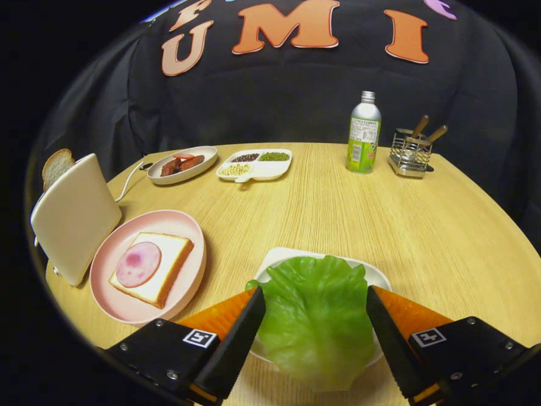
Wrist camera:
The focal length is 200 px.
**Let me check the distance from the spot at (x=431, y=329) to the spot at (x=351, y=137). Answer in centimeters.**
roughly 41.0 centimeters

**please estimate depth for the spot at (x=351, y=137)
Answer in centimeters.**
roughly 37.7 centimeters

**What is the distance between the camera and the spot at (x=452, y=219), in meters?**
roughly 0.241 meters

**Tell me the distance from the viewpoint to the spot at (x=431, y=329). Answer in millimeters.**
roughly 50 millimeters

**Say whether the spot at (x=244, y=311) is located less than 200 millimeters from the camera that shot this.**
yep

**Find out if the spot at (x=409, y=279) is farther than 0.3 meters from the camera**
nope

